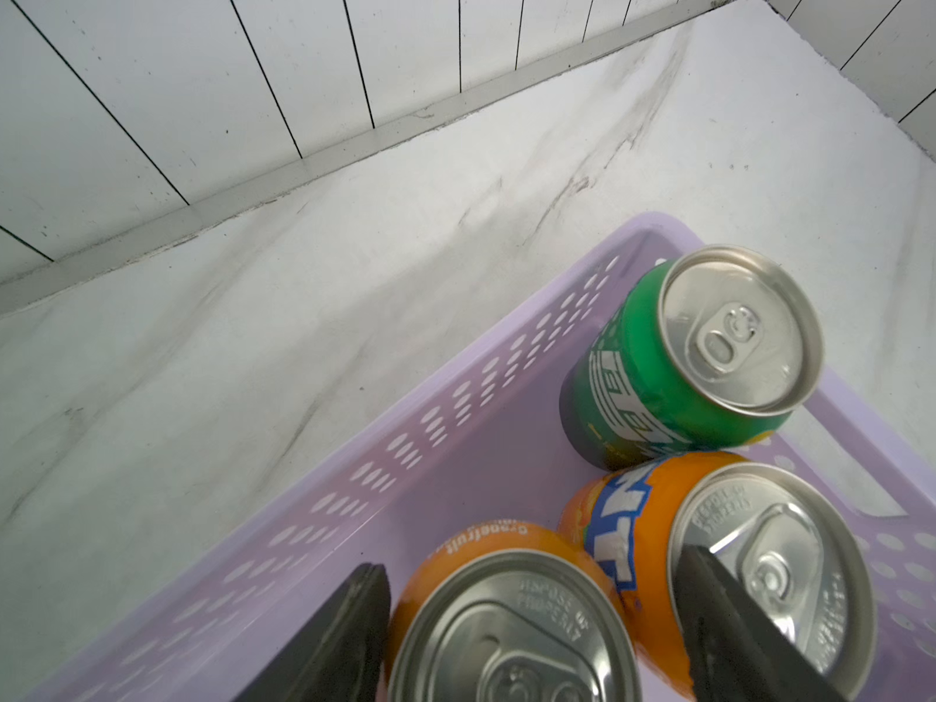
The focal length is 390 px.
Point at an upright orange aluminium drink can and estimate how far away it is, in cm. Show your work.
Position in the image: (512, 632)
Endpoints: (396, 611), (619, 611)
Size in pixels = 619 - 396 = 223 px
True size ≈ 4.9 cm
Depth = focal length * true size / size in pixels = 390 * 4.9 / 223 = 8.6 cm
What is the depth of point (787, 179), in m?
0.29
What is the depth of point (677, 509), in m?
0.10
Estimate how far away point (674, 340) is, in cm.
11.7
